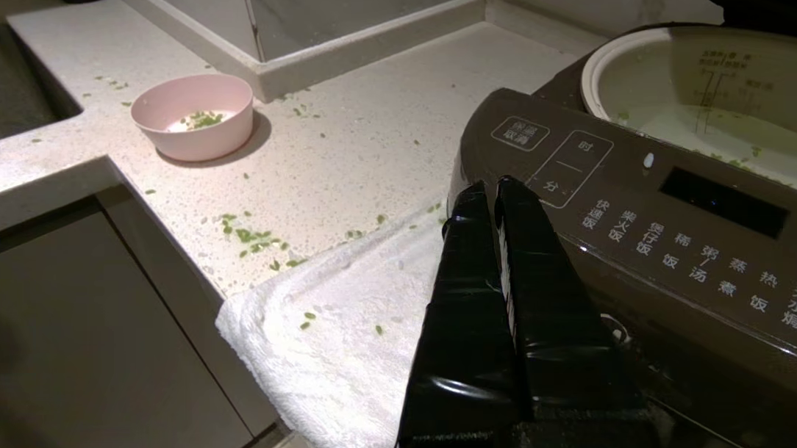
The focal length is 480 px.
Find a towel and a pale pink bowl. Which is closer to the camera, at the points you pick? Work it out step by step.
Towel: at (320, 329), depth ≈ 34.8 cm
Pale pink bowl: at (215, 92), depth ≈ 54.0 cm
Compare the depths: 34.8 < 54.0
Answer: towel
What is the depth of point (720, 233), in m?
0.164
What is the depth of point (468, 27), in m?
0.770
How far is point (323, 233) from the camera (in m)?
0.426
